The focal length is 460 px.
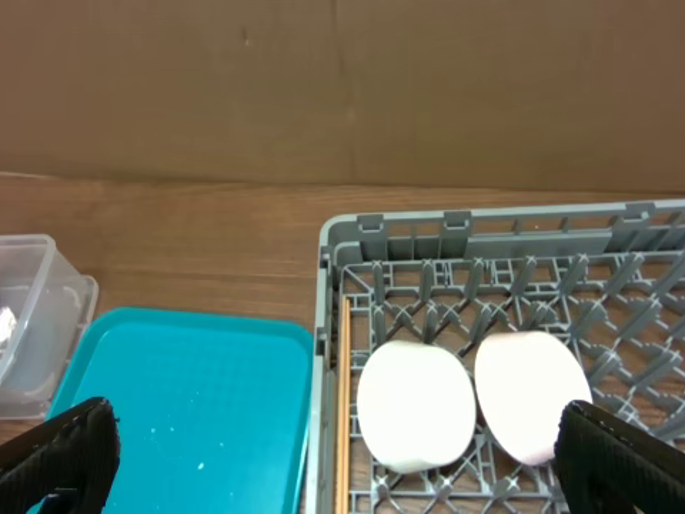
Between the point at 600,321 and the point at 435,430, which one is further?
the point at 600,321

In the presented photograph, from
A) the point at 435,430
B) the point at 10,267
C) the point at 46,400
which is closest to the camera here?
the point at 435,430

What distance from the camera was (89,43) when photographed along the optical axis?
54.1 cm

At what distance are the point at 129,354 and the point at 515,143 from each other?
0.55 m

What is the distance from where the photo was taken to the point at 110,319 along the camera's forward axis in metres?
0.59

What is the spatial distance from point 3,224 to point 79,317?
0.882 feet

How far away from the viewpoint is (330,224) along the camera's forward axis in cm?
52.1

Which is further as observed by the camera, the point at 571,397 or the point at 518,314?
the point at 518,314

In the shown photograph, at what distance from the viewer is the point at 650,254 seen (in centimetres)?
54.3

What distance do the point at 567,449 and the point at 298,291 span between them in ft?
1.69

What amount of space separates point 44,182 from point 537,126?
765mm

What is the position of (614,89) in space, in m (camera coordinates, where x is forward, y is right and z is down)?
(0.498, 0.293, -0.181)

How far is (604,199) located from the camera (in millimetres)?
619

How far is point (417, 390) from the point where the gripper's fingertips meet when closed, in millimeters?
324

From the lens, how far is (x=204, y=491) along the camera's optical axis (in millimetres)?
472

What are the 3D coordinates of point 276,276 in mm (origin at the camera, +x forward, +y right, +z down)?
(612, -88, 25)

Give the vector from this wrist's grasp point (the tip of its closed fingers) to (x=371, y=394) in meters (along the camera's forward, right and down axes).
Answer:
(0.312, 0.027, 0.086)

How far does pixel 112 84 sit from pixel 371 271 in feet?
1.35

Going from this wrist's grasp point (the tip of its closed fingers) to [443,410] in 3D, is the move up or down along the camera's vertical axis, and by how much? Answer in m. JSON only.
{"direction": "down", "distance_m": 0.096}

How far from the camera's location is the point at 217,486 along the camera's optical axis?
0.47 m

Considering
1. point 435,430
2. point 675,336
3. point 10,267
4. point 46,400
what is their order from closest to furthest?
point 435,430 < point 675,336 < point 46,400 < point 10,267

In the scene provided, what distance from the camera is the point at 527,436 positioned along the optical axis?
385 millimetres

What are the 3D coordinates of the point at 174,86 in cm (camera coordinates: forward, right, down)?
(57.6, -21.1, -21.5)

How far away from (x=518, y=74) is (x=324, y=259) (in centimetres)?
28.9

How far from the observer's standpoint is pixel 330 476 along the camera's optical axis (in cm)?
42.8

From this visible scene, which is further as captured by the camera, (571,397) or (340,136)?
(340,136)

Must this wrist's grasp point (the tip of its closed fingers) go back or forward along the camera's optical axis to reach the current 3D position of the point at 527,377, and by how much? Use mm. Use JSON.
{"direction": "forward", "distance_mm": 299}
